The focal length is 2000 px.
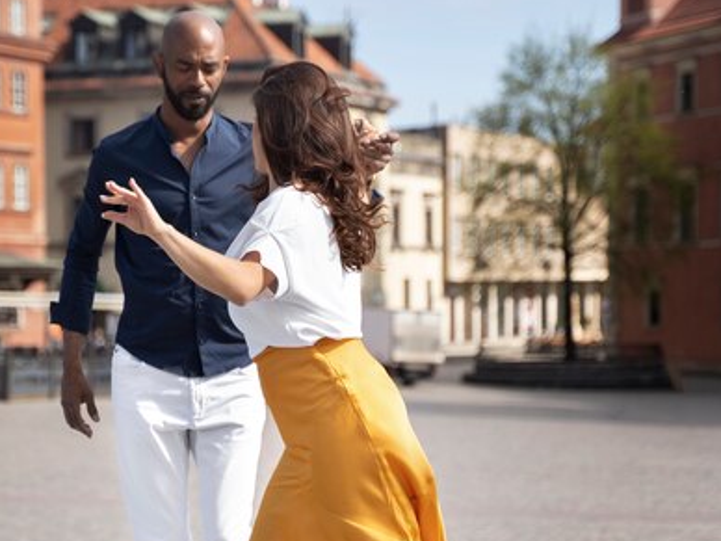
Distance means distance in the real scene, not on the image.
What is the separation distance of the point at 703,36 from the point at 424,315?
483 inches

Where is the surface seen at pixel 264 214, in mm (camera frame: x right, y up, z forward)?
(-240, 140, 5001)

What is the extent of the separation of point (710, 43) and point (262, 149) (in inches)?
2144

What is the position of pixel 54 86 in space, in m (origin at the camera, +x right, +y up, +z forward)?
(-11.76, 7.07, 76.86)

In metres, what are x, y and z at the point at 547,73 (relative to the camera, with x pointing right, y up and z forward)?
(4.94, 5.21, 52.83)

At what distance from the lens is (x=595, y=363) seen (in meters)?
50.5

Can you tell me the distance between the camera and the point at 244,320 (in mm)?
5085

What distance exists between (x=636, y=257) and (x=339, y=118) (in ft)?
169

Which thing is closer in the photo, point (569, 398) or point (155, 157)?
point (155, 157)

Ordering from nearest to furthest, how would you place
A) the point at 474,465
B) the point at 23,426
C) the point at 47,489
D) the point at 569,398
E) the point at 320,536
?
1. the point at 320,536
2. the point at 47,489
3. the point at 474,465
4. the point at 23,426
5. the point at 569,398

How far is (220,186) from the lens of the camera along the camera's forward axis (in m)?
6.22

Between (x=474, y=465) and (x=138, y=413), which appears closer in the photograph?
(x=138, y=413)

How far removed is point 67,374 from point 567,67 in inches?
1866

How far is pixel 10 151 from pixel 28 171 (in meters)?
1.20

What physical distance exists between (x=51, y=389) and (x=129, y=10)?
118 feet

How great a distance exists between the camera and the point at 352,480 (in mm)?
4836

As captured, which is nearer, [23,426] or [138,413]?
[138,413]

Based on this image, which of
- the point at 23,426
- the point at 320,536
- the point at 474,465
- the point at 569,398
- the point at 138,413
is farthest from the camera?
the point at 569,398

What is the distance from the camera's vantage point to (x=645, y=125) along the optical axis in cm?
5351

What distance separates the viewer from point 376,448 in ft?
15.9

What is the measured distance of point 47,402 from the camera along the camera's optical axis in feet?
134

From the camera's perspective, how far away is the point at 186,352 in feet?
19.9

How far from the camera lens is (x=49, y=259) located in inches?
3014
